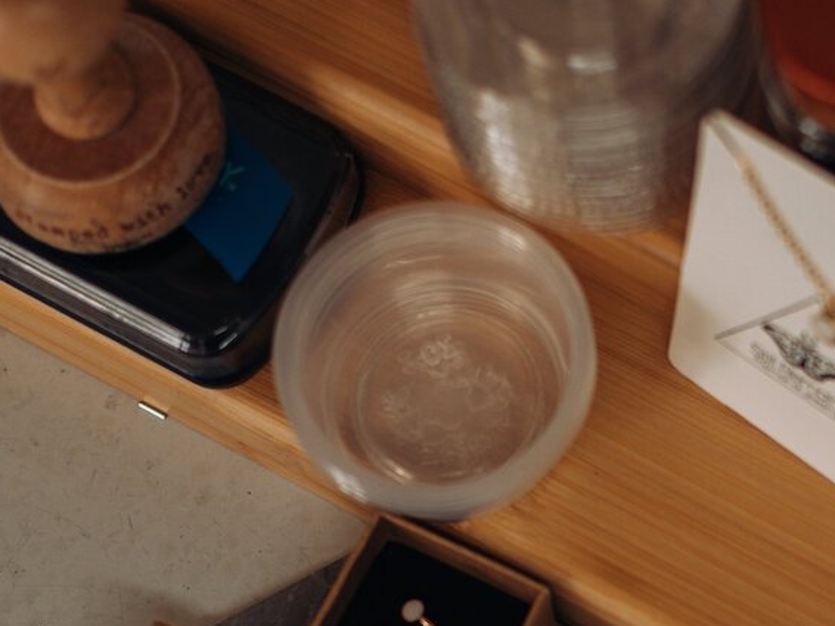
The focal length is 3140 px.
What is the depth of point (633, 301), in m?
0.627
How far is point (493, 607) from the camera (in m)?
0.625
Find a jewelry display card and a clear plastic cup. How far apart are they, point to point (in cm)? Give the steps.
Jewelry display card: pixel (818, 312), depth ≈ 57.6 cm
Clear plastic cup: pixel (435, 359), depth ≈ 62.9 cm
Offset across the image ≈ 7.6 cm
Depth offset = 62.9 - 57.6 = 5.3 cm
Straight-line distance = √(offset across the image² + depth offset²) = √(7.6² + 5.3²) = 9.3 cm
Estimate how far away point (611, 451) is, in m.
0.621
